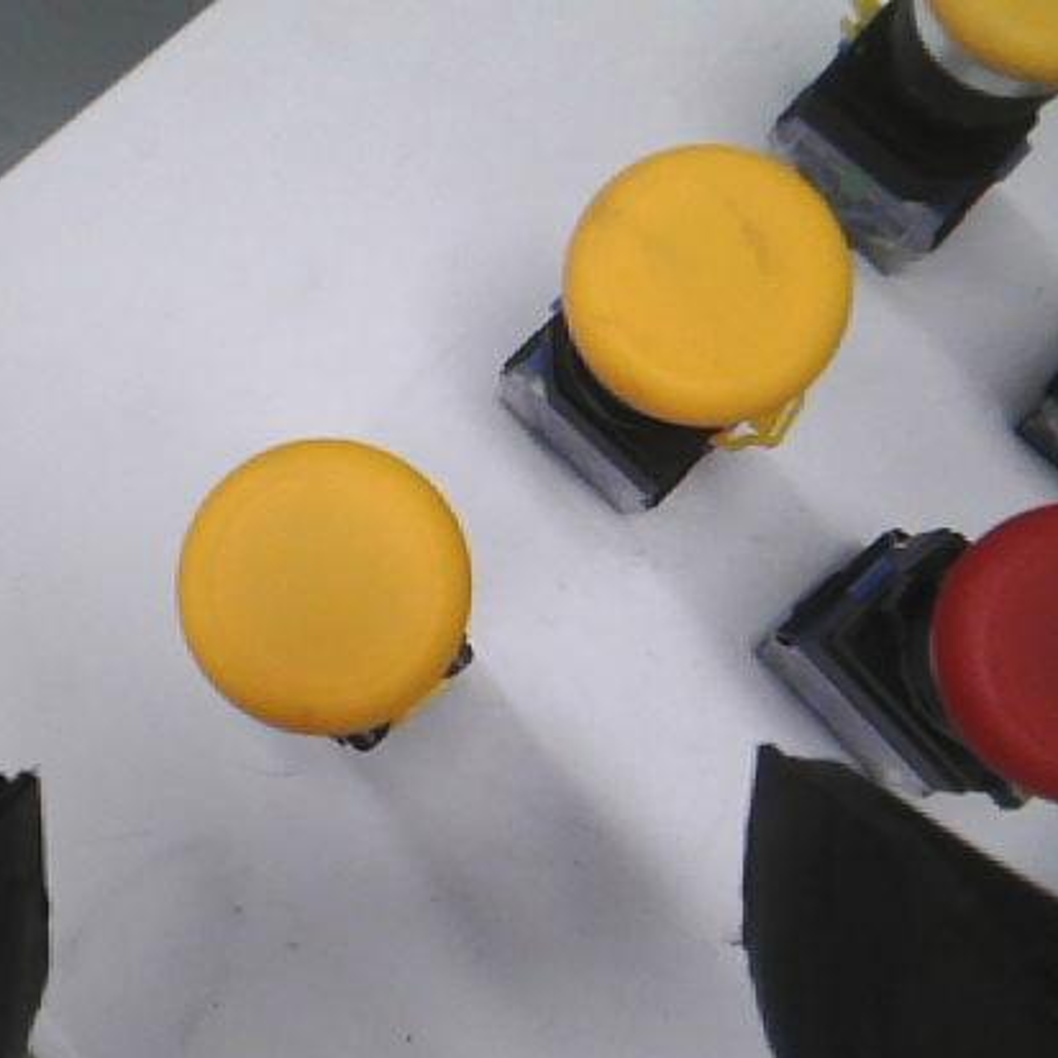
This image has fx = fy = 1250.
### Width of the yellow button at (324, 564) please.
Best guess: 1.5 inches.

